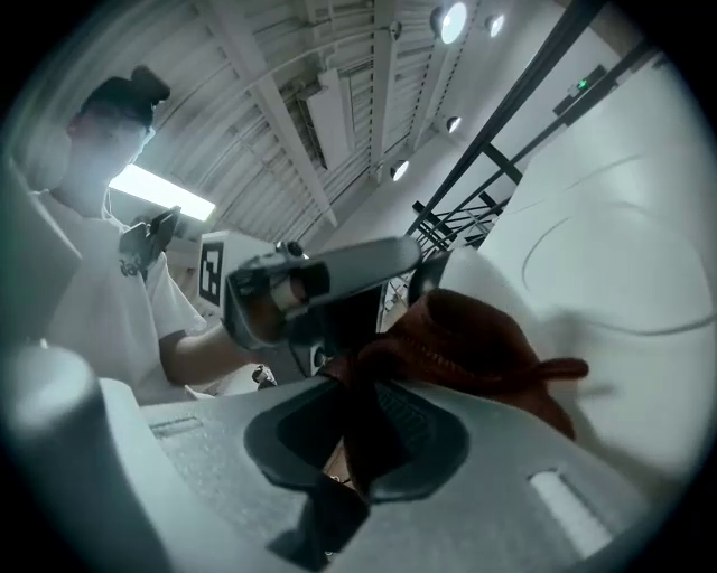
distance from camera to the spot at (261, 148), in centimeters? Approx. 158.8 cm.
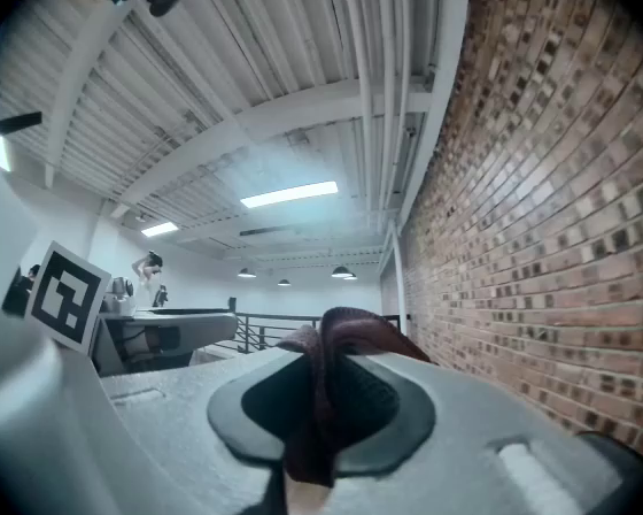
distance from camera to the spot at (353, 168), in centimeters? Approx. 225.5 cm.
